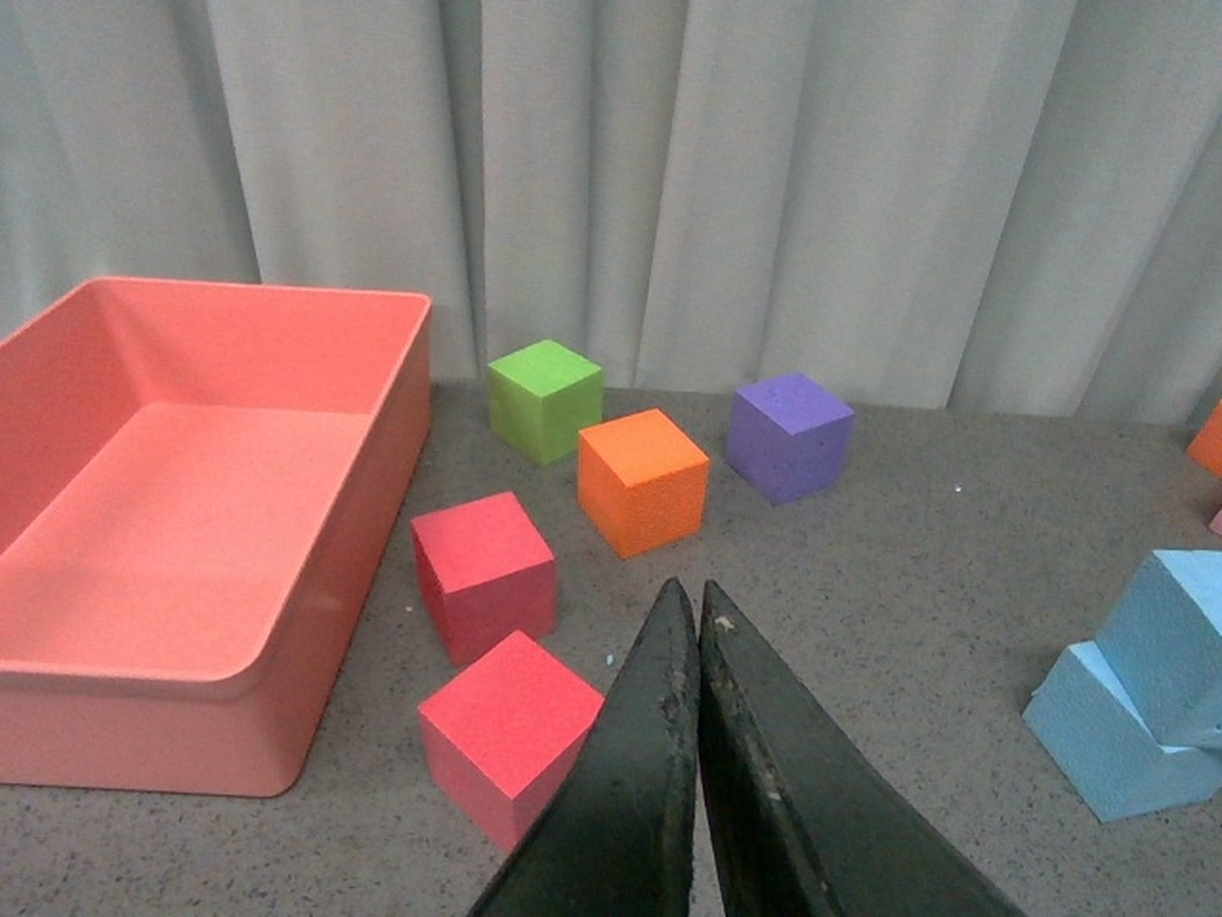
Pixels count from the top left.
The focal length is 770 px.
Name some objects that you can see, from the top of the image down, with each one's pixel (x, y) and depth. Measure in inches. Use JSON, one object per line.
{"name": "gray curtain", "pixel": [993, 205], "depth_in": 21.7}
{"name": "green cube", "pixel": [543, 392], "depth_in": 20.5}
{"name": "purple cube", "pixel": [789, 436], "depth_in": 19.6}
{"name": "orange cube", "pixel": [1205, 447], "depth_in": 23.8}
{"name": "orange cube", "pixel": [642, 482], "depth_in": 17.7}
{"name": "pink plastic bin", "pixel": [203, 486], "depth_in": 20.3}
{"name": "red cube", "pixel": [485, 574], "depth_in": 14.9}
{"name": "light blue cube", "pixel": [1161, 639], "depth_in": 12.8}
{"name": "light blue cube", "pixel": [1083, 715], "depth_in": 14.1}
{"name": "red cube", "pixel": [501, 738], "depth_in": 12.1}

